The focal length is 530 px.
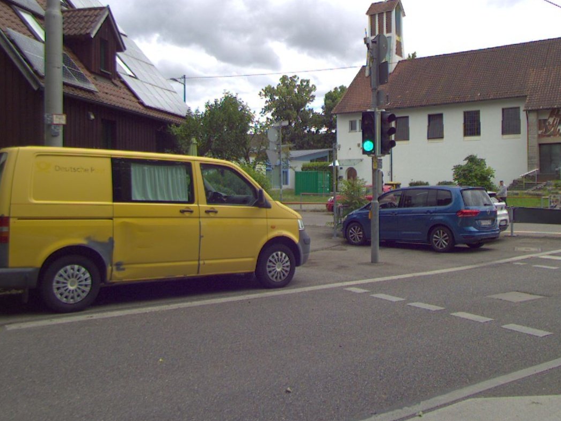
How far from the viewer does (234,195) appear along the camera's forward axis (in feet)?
25.3

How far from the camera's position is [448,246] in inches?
515

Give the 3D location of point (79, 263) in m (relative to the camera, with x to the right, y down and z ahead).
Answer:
(-2.46, 0.61, 6.59)

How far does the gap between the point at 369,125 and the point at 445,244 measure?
3.94 m

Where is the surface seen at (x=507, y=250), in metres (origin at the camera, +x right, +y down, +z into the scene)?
(5.22, 0.87, 12.06)

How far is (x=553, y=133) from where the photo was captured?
132 ft

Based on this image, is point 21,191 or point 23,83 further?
point 23,83

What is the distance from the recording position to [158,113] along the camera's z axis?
19.1 metres

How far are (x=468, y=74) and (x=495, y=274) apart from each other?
42512 mm

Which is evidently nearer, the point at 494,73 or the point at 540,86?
the point at 540,86

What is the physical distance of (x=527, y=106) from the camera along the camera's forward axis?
4057 centimetres

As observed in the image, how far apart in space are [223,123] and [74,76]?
16.9 ft

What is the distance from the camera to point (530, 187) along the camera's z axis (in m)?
32.0

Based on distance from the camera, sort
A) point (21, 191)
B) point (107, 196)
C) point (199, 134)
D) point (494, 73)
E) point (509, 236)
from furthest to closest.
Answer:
1. point (494, 73)
2. point (199, 134)
3. point (509, 236)
4. point (107, 196)
5. point (21, 191)

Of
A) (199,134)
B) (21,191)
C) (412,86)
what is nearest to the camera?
(21,191)

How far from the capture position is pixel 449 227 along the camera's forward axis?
1270 cm

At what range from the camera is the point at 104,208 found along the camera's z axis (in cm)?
667

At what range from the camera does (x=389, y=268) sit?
968 cm

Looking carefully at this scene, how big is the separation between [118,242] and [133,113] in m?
12.0

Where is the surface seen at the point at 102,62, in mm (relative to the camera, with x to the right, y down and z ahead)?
(-5780, -4636, 17162)

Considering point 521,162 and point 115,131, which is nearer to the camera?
point 115,131

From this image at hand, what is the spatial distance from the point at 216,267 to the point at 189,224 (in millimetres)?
735

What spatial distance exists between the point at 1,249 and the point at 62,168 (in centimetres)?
112
